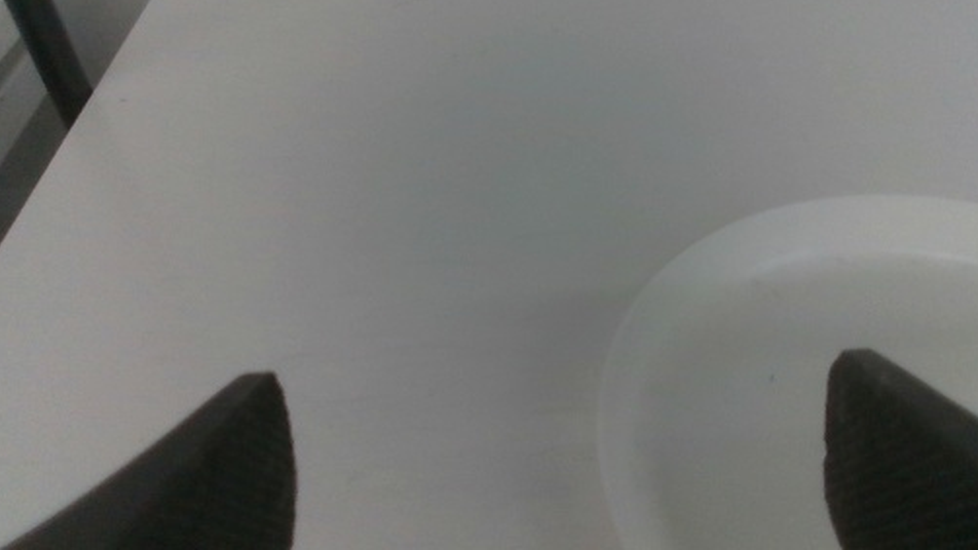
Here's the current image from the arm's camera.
Input: from the fingertips, is the dark pole under 56 cm away
Answer yes or no.
Output: yes
